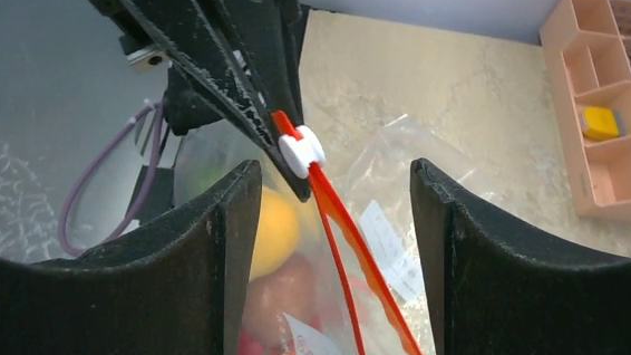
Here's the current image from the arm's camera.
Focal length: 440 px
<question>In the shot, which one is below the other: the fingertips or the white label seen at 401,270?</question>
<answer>the white label seen at 401,270</answer>
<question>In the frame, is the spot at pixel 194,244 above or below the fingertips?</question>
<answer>below</answer>
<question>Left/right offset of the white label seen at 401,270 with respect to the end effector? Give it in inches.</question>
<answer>right: 3 inches</answer>
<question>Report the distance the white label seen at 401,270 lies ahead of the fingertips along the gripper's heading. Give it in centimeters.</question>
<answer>about 9 centimeters</answer>
